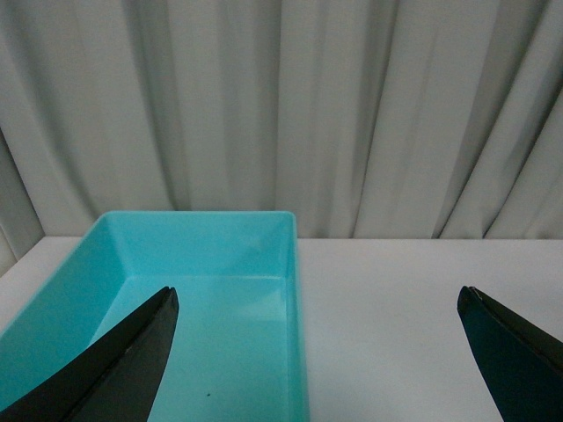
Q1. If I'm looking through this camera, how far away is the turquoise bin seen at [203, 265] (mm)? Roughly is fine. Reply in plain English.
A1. It's 482 mm away.

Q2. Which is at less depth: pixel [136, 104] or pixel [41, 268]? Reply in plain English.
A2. Looks like pixel [136, 104].

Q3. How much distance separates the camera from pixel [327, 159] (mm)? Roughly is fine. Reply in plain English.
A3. Looks like 490 mm.

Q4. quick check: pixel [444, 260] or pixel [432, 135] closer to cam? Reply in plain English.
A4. That's pixel [432, 135].

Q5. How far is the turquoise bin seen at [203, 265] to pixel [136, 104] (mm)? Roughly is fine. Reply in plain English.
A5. It comes to 225 mm.

